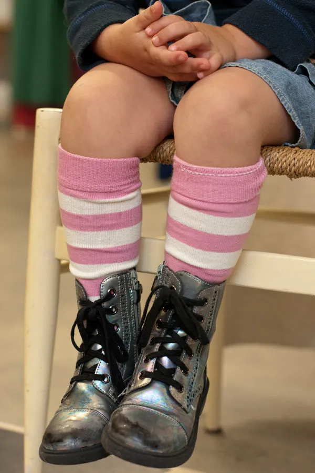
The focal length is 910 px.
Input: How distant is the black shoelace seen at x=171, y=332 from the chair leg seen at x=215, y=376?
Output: 0.314 m.
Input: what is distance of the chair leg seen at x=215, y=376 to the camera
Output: 1.101 m.
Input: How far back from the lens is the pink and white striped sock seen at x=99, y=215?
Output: 0.816 m.
